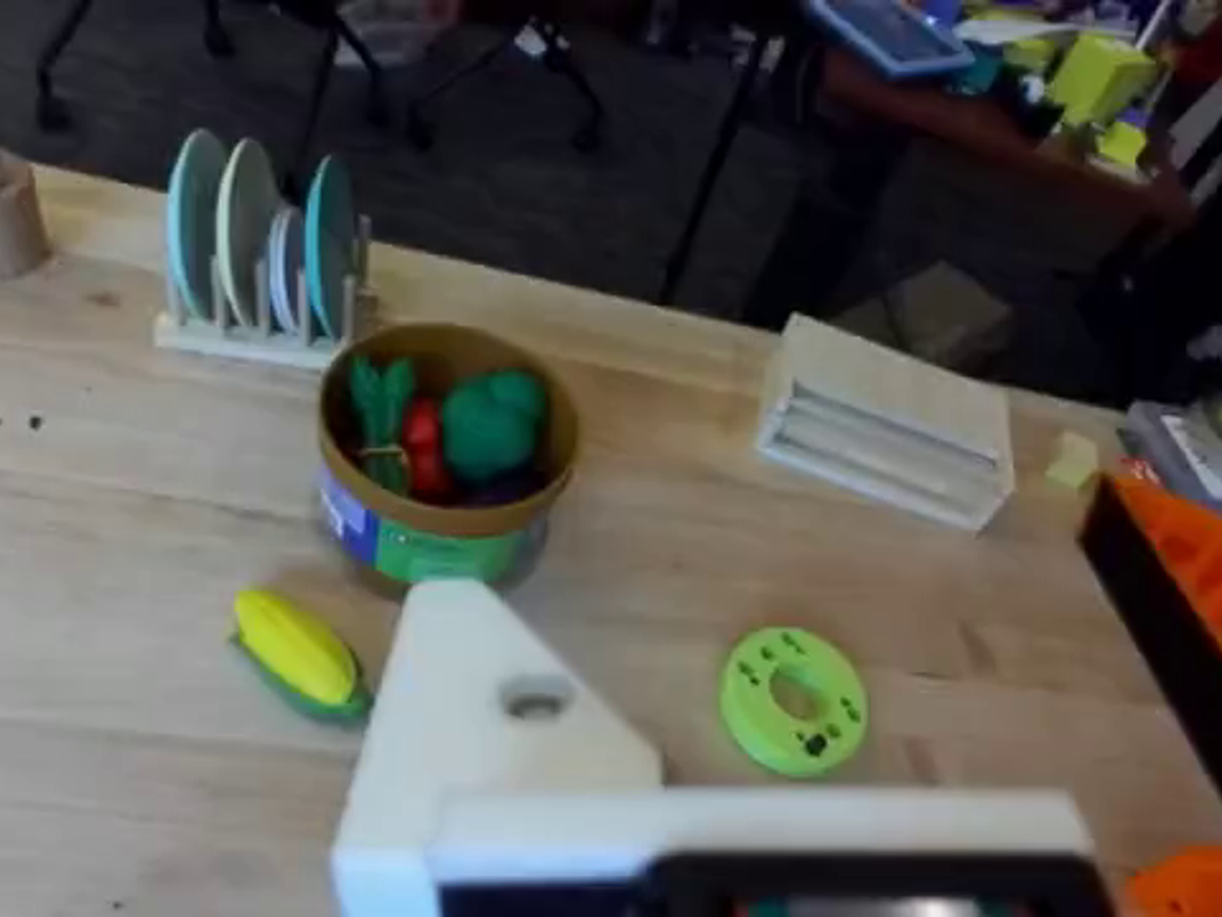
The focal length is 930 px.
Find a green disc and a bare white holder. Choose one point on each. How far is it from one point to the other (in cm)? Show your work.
Green disc: at (795, 709), depth ≈ 54.7 cm
Bare white holder: at (217, 334), depth ≈ 59.3 cm
Difference in the image plane ≈ 42.8 cm
Depth difference = 59.3 − 54.7 = 4.6 cm
Total distance = √(difference in the image plane² + depth difference²) = √(42.8² + 4.6²) = 43.0 cm
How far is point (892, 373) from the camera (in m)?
0.714
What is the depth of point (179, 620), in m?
0.478
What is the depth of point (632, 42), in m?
3.165
